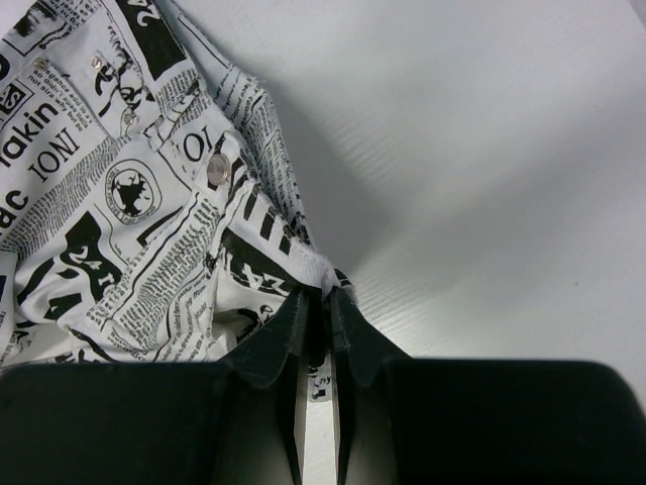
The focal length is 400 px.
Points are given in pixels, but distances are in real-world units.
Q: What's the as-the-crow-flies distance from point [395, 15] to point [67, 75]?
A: 0.227 metres
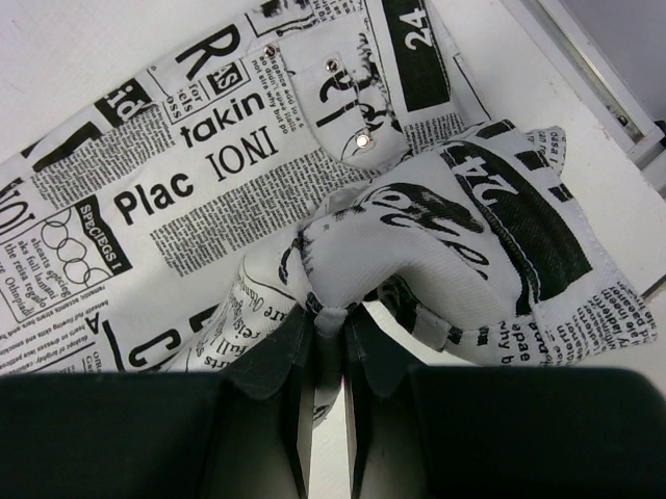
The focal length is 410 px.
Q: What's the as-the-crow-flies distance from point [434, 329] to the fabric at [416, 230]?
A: 0.038 metres
